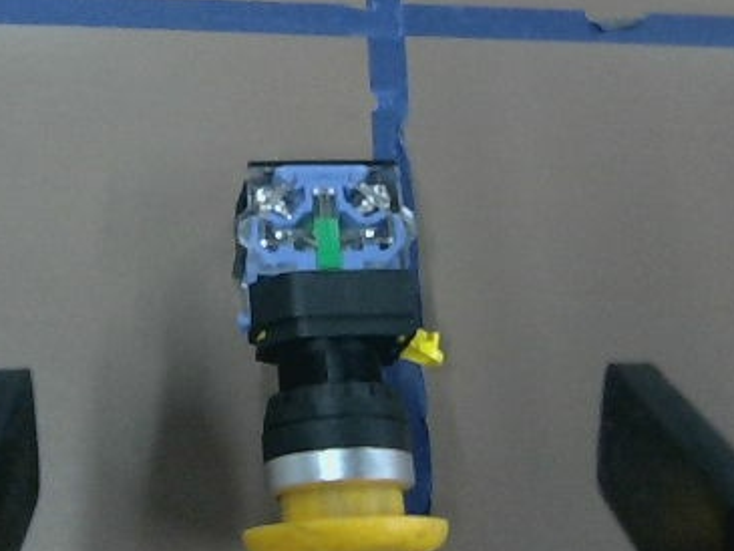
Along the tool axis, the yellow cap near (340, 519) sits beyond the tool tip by 7mm.
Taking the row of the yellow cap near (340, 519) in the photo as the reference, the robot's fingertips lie above it.
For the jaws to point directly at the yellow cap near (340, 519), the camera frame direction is down.
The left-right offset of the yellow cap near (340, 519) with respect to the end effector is 5mm to the right.
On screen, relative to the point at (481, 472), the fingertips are higher.
